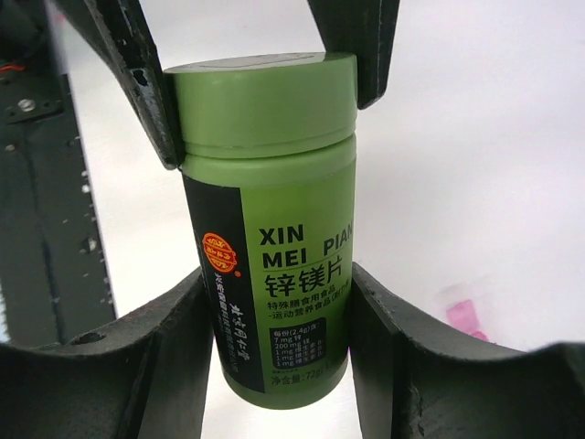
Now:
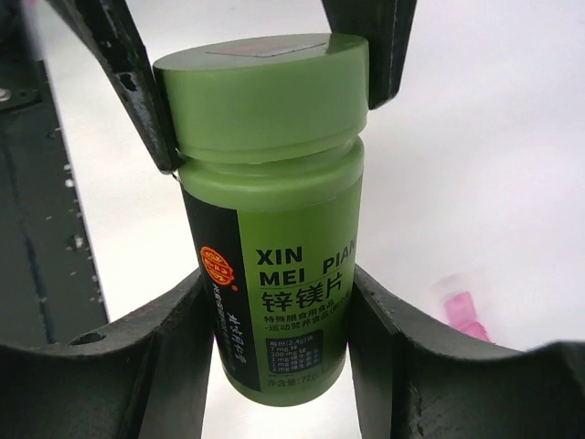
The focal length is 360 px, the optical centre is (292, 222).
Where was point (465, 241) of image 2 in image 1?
[467, 251]
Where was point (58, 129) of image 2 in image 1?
[77, 138]
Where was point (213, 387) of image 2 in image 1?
[214, 392]
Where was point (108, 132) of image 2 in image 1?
[124, 141]
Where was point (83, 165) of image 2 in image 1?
[99, 171]
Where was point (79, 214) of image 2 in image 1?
[93, 218]
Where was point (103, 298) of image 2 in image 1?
[113, 300]
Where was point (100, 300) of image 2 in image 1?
[110, 301]
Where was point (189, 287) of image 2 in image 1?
on the gripper
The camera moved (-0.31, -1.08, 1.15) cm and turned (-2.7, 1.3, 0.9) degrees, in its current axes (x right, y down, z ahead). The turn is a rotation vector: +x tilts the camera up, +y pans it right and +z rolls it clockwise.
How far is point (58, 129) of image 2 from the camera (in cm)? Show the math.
In image 1: (77, 138)
Lens distortion: small
Corrected for the turn = (77, 138) rotated by (2.7, -1.3, -0.9) degrees = (62, 122)
Parallax in y = 122 - 129 = -7 px, too small to triangulate
Depth by eye ≈ 39.0 cm
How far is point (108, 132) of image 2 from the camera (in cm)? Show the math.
In image 1: (124, 141)
Lens distortion: small
Corrected for the turn = (124, 141) rotated by (2.7, -1.3, -0.9) degrees = (110, 125)
Parallax in y = 125 - 132 = -7 px, too small to triangulate
Depth by eye ≈ 39.2 cm
